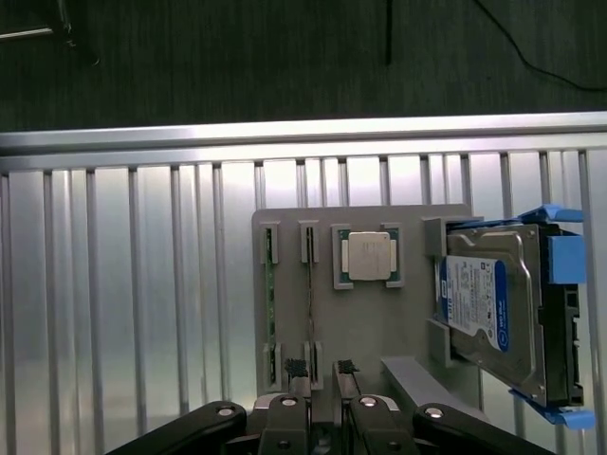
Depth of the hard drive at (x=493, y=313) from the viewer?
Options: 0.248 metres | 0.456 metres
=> 0.248 metres
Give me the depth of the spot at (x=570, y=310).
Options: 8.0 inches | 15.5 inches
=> 8.0 inches
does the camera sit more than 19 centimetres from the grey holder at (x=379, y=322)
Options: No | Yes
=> Yes
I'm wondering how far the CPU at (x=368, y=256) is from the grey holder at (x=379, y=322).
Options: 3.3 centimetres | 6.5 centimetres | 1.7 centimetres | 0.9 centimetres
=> 6.5 centimetres
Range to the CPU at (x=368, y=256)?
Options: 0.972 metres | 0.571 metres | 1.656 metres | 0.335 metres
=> 0.335 metres
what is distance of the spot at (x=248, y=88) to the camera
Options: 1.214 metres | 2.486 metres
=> 1.214 metres
